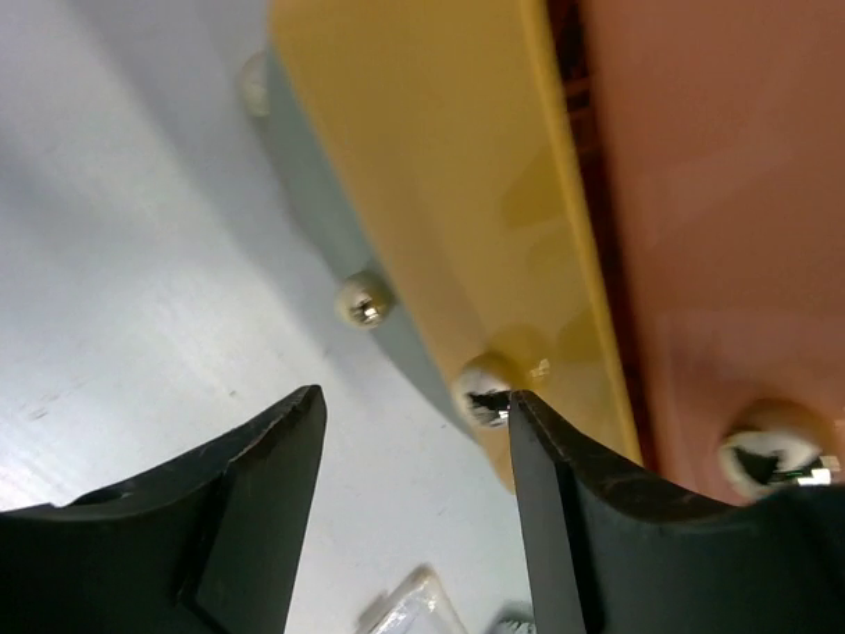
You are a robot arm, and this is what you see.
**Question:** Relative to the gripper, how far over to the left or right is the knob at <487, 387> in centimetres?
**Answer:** right: 2.0

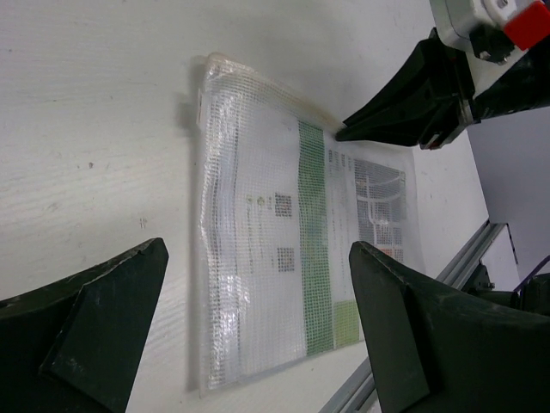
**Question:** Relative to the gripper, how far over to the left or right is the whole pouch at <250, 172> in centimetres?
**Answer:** left: 1.0

